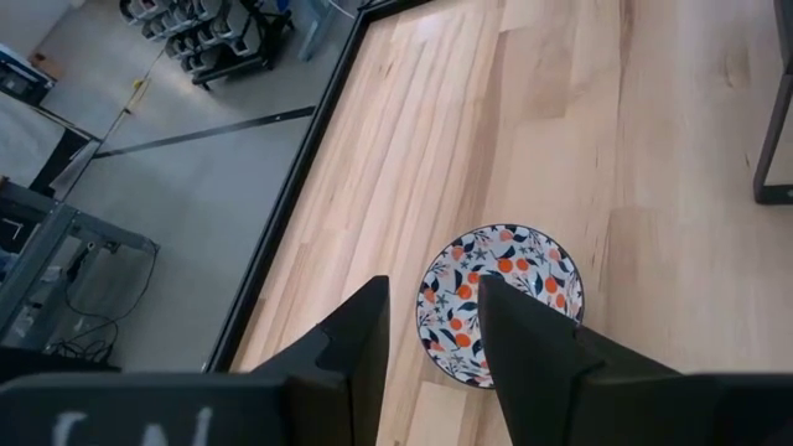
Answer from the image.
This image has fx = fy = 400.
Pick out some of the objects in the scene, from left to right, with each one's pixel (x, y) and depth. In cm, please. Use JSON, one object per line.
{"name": "gray metal cart", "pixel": [56, 221], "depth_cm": 208.8}
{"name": "black storage rack", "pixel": [179, 22], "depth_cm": 278.0}
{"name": "black metal frame", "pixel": [224, 349], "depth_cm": 46.5}
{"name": "black metal frame", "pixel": [273, 27], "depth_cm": 302.6}
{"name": "floral patterned plate", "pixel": [529, 260], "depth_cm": 31.2}

